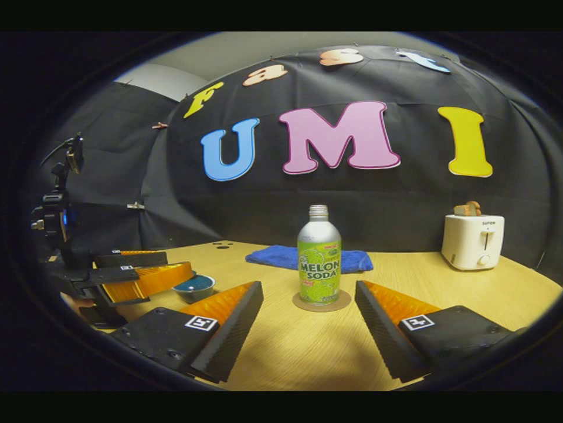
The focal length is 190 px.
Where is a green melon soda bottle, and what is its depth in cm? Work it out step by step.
Location: (319, 263)
Endpoints: (297, 255), (341, 255)
Apparent span = 341 - 297 = 44 px
Physical span ~ 6.6 cm
Distance from the camera = focal length * physical span / apparent span = 190 * 6.6 / 44 = 28.5 cm
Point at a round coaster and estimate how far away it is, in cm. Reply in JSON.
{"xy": [323, 309], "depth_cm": 27.7}
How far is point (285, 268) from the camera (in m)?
0.502
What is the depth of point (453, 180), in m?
0.459
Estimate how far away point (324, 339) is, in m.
0.199
